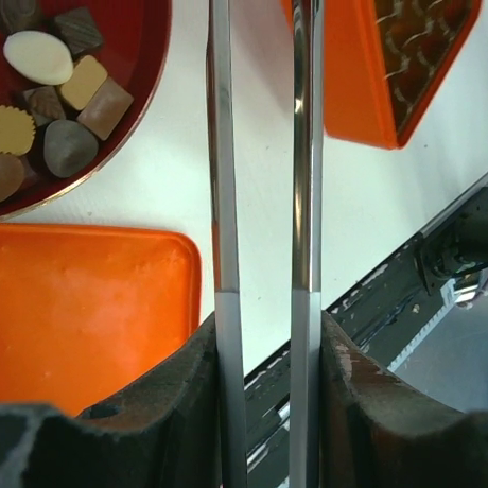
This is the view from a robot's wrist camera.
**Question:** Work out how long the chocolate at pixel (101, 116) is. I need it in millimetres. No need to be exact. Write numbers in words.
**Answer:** Thirty-five millimetres.

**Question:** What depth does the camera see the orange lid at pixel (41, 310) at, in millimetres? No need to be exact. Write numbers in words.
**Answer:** Two hundred ninety-one millimetres.

